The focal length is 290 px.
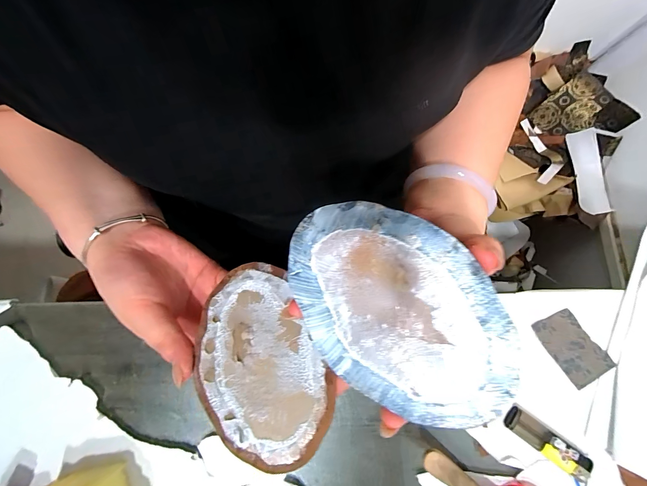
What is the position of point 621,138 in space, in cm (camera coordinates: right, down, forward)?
(65.7, -23.0, 62.8)

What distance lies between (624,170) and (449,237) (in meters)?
0.786

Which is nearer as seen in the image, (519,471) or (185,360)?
(185,360)

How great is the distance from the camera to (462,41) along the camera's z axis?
0.599 ft

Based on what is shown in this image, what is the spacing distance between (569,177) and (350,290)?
0.749 metres

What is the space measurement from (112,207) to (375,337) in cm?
24.9

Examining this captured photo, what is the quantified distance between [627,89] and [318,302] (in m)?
0.861

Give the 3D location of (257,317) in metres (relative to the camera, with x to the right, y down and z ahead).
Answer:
(-0.046, 0.052, 0.203)

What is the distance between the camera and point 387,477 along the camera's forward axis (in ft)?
0.934

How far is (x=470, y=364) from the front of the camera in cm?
13.6

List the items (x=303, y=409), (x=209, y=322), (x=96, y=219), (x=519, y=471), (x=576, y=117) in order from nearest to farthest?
(x=303, y=409) → (x=209, y=322) → (x=96, y=219) → (x=519, y=471) → (x=576, y=117)

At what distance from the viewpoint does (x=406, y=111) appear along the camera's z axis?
0.692 ft

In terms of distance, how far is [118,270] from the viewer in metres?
0.218

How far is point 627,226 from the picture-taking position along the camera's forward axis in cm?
62.0

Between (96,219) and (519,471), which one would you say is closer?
(96,219)

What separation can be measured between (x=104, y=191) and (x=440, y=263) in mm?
281

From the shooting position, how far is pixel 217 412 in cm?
18.3

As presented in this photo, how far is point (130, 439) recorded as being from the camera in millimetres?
286

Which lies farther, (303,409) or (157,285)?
(157,285)

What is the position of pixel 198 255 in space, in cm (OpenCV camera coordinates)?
(-10.8, 1.1, 25.3)

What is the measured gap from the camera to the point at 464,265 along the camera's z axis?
13.7 cm

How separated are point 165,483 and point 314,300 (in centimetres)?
26.8

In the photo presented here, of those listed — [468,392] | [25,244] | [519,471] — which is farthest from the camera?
[25,244]
